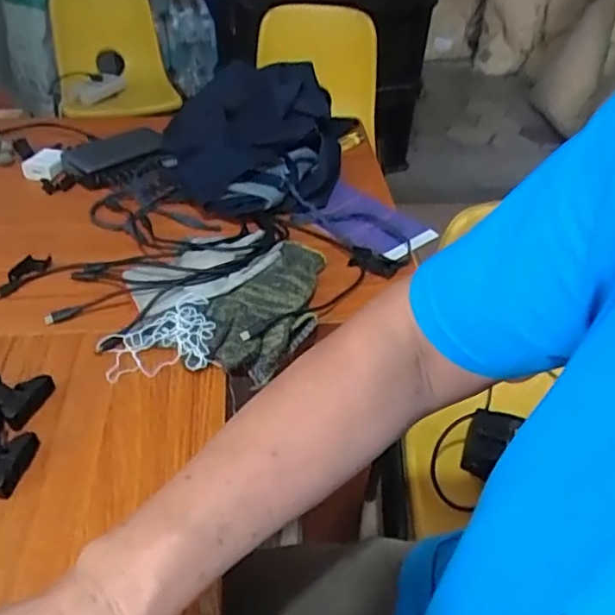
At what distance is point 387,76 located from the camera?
203.3cm

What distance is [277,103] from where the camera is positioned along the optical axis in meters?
0.864

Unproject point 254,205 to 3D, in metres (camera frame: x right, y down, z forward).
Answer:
(-0.061, -0.117, 0.708)

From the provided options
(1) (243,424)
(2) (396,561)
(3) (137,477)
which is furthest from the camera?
(2) (396,561)

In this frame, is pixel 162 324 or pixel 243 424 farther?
pixel 162 324

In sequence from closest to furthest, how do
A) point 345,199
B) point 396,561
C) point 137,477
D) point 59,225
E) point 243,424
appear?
1. point 243,424
2. point 137,477
3. point 396,561
4. point 59,225
5. point 345,199

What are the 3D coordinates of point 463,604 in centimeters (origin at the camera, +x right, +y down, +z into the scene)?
(7.6, 14.5, 30.0)

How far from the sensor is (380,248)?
67.6 cm

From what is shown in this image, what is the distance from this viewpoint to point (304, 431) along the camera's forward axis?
1.086ft

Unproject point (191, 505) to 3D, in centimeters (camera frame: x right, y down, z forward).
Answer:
(-5.8, 9.8, 30.6)

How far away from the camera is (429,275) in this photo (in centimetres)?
35.9

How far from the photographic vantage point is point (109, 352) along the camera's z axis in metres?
0.535

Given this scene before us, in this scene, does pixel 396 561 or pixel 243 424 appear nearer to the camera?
pixel 243 424

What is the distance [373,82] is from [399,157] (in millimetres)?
628

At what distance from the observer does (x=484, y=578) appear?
29.1 cm

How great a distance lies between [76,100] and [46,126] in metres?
1.107

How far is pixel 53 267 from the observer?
0.628 metres

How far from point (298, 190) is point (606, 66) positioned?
7.684 ft

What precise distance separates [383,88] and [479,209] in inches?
54.26

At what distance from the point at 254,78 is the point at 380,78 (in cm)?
122.6

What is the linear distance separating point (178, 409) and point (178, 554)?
0.696 feet

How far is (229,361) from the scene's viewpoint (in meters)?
0.517

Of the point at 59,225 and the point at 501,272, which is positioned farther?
the point at 59,225
